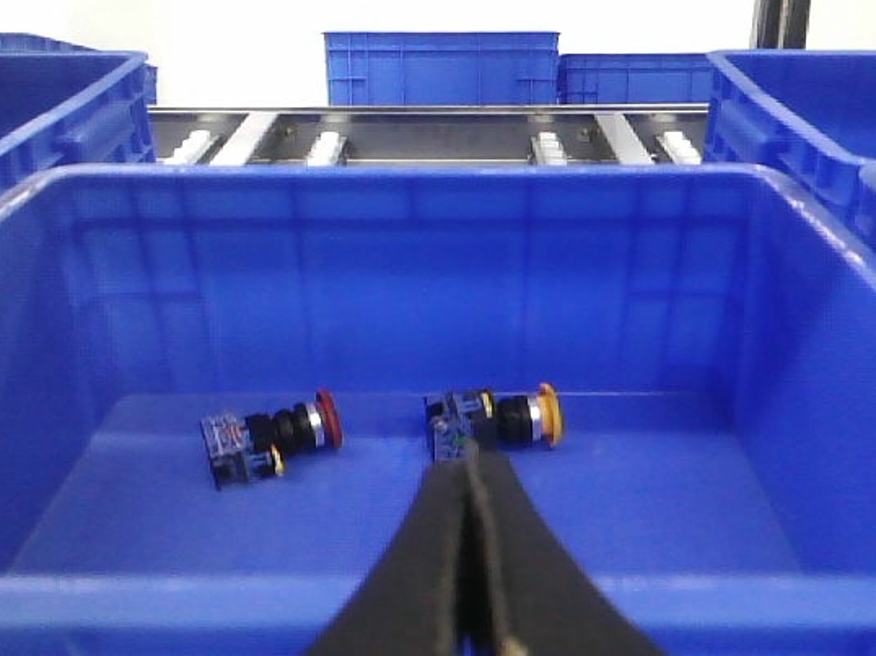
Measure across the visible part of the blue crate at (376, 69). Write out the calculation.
Physical size ≈ 42.2 cm
Edge pixels: (328, 69), (556, 69)
Size in pixels = 556 - 328 = 228 px
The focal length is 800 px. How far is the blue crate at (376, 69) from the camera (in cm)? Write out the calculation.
Depth = focal length × physical size / size in pixels = 800 × 42.2 / 228 = 148.1 cm
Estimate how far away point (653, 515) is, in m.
0.443
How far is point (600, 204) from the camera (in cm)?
47.6
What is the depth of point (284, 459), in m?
0.481
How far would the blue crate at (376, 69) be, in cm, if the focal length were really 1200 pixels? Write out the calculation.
Depth = focal length × physical size / size in pixels = 1200 × 42.2 / 228 = 222.1 cm
